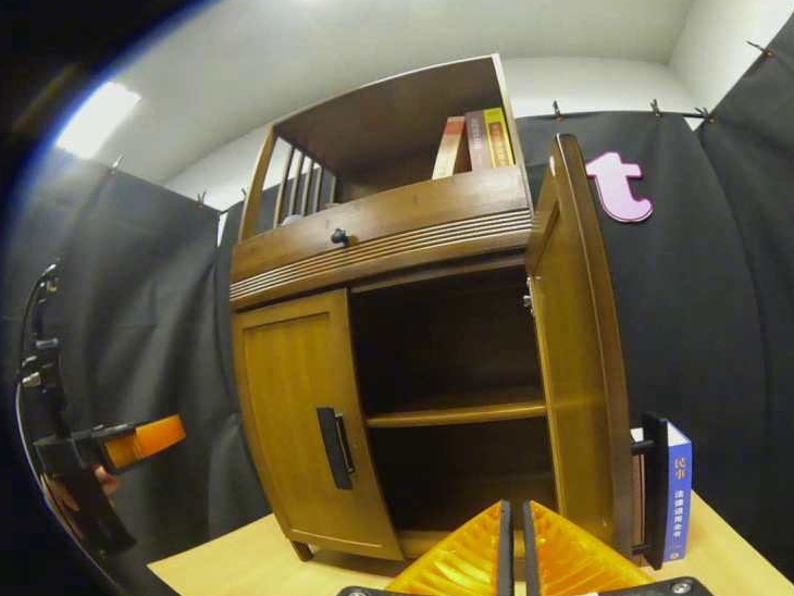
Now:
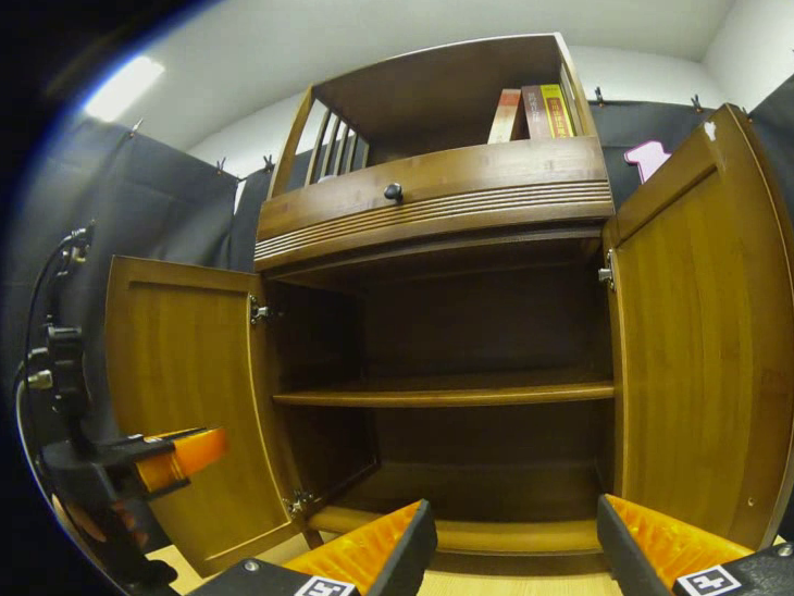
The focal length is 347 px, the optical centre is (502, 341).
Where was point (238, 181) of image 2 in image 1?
[220, 213]
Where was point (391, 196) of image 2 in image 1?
[337, 239]
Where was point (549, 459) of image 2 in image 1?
[522, 471]
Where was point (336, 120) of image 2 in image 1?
[300, 155]
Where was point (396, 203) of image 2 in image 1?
[343, 246]
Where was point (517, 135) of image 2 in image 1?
[460, 165]
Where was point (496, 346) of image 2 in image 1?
[461, 366]
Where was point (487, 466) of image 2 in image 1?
[464, 479]
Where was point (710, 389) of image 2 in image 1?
[581, 412]
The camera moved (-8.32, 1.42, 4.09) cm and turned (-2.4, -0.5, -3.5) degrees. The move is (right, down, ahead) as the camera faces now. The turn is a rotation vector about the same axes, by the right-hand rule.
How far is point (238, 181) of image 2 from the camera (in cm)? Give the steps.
Match in image 1: (220, 213)
Lens distortion: too large to triangulate
Depth ≈ 111.3 cm
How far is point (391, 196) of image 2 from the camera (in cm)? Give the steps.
Match in image 1: (337, 239)
Lens distortion: too large to triangulate
Depth ≈ 42.3 cm
